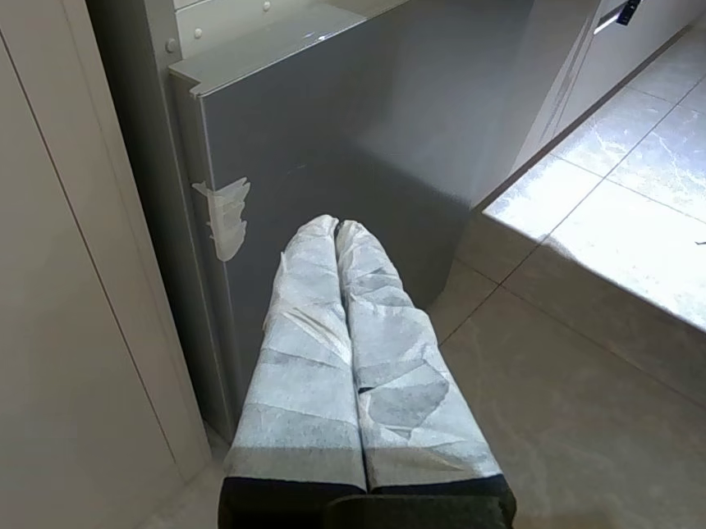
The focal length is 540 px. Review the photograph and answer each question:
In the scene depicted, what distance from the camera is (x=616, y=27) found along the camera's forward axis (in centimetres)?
147.6

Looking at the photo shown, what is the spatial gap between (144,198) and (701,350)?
123.3cm

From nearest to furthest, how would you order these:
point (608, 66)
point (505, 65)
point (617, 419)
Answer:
point (505, 65) < point (617, 419) < point (608, 66)

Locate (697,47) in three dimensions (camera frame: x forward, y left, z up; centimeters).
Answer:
(220.8, -129.9, 83.0)

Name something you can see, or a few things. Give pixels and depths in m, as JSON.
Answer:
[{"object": "grey bottom door panel", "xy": [354, 112], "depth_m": 0.563}]

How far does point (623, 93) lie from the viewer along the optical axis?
194.8 centimetres

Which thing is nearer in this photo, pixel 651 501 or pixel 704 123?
pixel 651 501

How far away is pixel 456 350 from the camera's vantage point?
3.923 feet

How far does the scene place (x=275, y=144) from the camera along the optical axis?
48.8 centimetres

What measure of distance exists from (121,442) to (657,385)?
3.480 ft

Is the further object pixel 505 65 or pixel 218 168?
pixel 505 65

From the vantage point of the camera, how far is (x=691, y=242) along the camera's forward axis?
1482 millimetres

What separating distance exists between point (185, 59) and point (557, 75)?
44.19 inches

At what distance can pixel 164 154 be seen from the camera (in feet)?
1.500

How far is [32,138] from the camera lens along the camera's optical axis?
1.203 ft

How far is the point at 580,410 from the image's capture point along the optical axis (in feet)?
3.689

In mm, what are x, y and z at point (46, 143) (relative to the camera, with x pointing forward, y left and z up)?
(381, 235, 93)

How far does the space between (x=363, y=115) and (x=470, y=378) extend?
0.736 m
